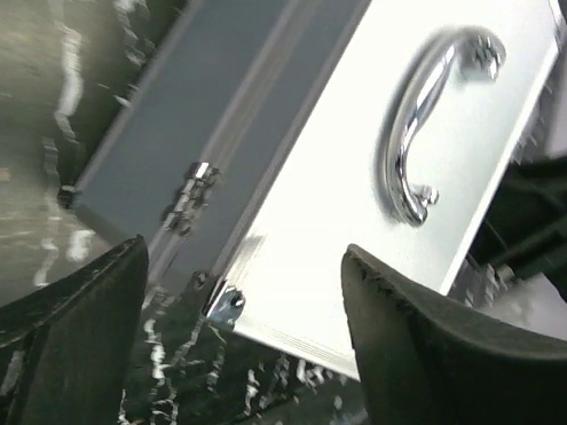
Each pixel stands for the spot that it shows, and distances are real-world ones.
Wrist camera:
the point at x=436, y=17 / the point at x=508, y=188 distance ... 15cm
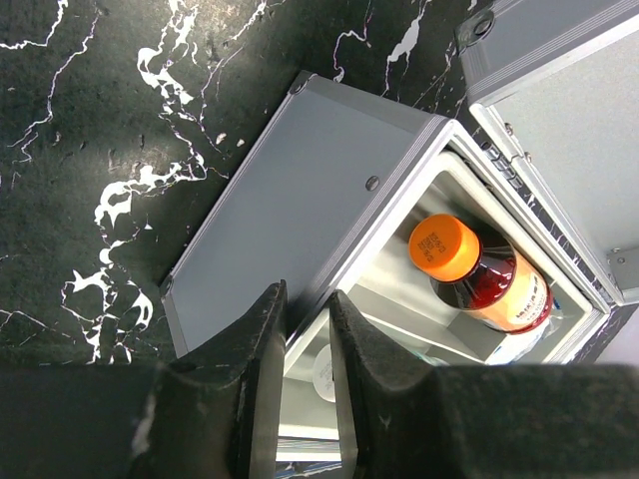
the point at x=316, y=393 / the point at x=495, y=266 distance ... 11cm
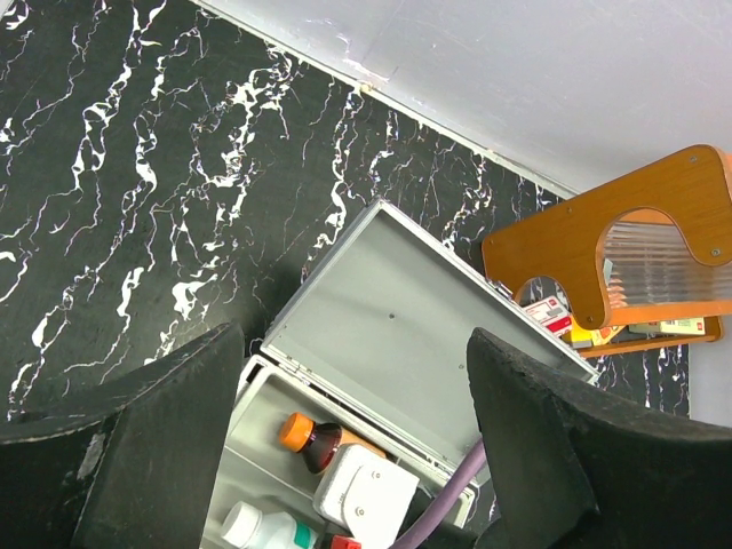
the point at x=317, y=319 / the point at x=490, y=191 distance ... 40cm
